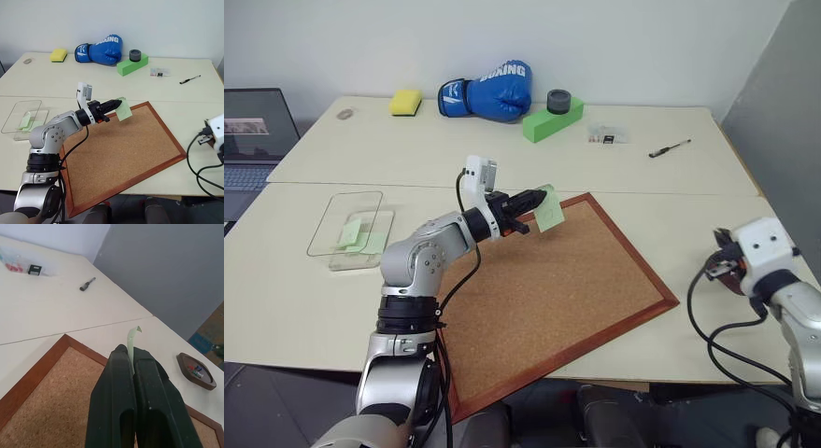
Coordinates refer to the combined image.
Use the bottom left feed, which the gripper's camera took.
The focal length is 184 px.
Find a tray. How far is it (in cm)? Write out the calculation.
Pixel: (186, 364)
Edge pixels: (177, 359), (216, 385)
Size in the image = sqrt((216 - 177)^2 + (385 - 359)^2) = 47 px
Real size ≈ 10.3 cm
Distance from the camera = focal length * real size / size in the image = 184 * 10.3 / 47 = 40.3 cm
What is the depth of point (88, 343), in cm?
31.2
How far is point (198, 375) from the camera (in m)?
0.404
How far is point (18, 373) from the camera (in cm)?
20.5
